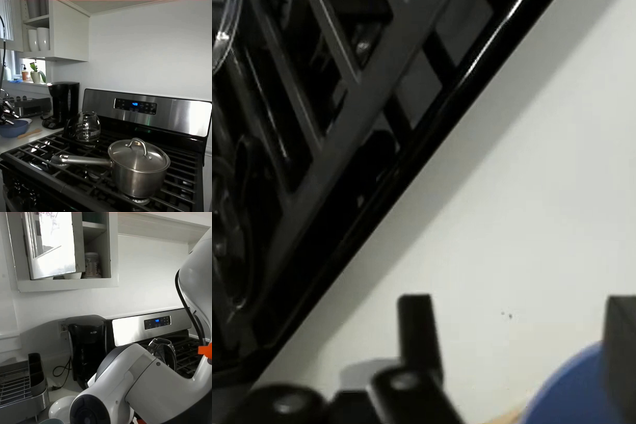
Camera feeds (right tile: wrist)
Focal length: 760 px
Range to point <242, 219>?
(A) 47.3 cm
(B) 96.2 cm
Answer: (A) 47.3 cm
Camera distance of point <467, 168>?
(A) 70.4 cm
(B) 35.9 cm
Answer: (B) 35.9 cm
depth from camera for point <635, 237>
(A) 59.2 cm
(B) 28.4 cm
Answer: (B) 28.4 cm
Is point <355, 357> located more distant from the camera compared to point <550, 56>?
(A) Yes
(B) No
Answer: (A) Yes
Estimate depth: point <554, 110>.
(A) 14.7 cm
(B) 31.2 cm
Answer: (B) 31.2 cm
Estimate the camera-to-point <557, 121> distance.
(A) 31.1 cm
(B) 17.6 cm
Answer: (A) 31.1 cm
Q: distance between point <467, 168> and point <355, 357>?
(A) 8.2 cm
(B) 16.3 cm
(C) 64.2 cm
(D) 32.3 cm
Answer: (B) 16.3 cm
